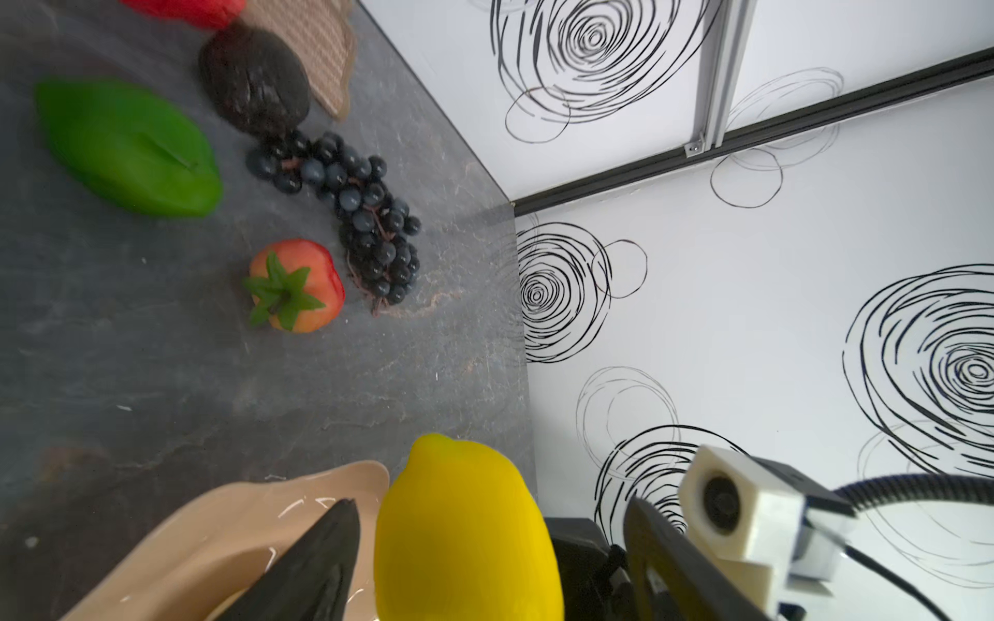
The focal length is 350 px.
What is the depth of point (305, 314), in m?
0.224
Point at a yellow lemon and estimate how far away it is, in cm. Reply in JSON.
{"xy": [464, 559], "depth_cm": 10.2}
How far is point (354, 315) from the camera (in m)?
0.315
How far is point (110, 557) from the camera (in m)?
0.158
